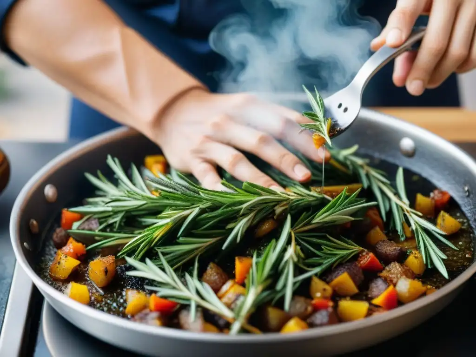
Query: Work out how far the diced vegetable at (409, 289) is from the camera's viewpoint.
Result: About 57.5 centimeters.
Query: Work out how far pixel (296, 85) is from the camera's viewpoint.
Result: About 85.3 centimeters.
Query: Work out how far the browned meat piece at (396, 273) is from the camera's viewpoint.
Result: About 59.2 centimeters.
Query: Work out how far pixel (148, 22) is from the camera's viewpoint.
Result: About 87.7 centimeters.
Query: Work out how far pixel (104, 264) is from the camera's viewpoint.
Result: About 59.8 centimeters.
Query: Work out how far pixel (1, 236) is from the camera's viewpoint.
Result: About 69.6 centimeters.
